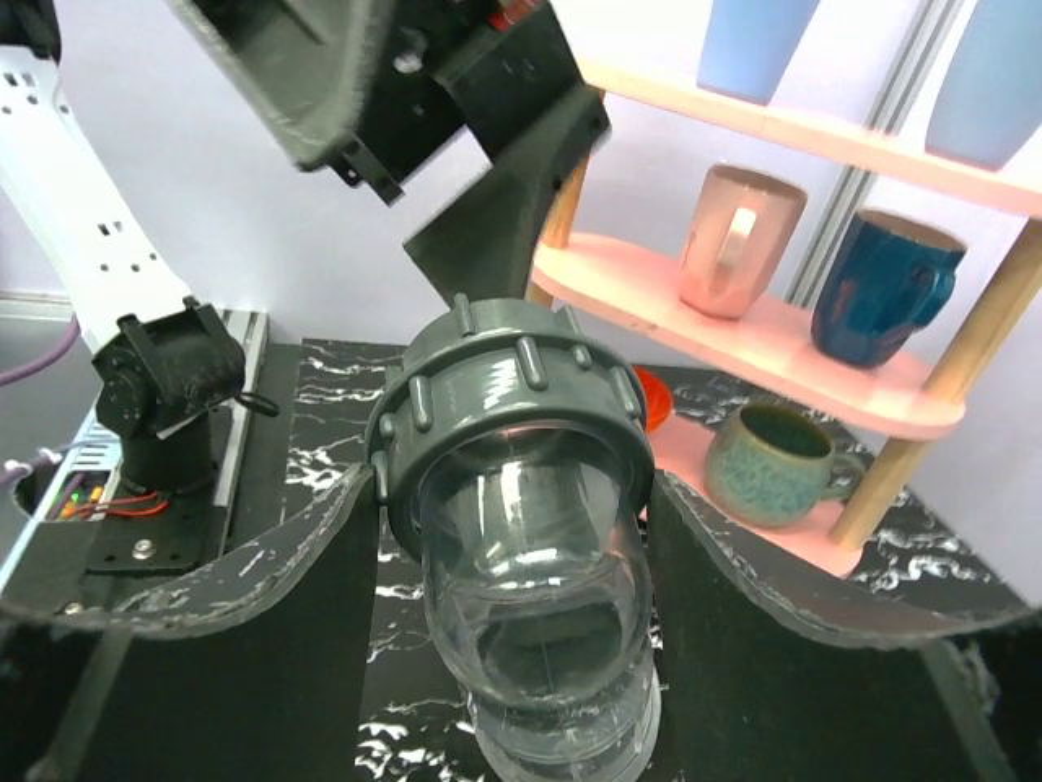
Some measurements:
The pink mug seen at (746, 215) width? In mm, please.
73

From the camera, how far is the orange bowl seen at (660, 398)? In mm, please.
636

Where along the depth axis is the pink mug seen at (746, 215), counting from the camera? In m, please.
0.458

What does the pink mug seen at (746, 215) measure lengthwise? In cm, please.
11.5

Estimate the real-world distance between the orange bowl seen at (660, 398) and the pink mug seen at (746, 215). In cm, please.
22.3

